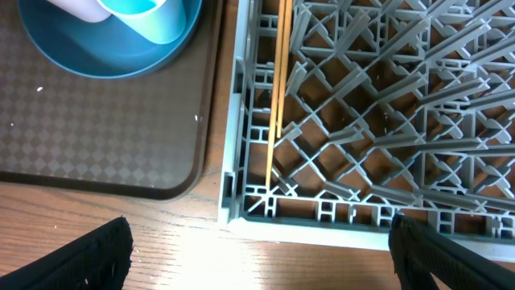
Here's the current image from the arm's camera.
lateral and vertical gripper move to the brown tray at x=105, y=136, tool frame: 18.4 centimetres to the left, 5.2 centimetres down
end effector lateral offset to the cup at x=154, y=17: 9.8 centimetres to the left
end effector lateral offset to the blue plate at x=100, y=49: 19.2 centimetres to the left
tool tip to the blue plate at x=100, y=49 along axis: 26.6 centimetres
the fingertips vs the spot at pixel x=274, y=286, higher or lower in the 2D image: higher
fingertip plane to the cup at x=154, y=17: 20.6 centimetres
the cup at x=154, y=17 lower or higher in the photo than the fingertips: higher
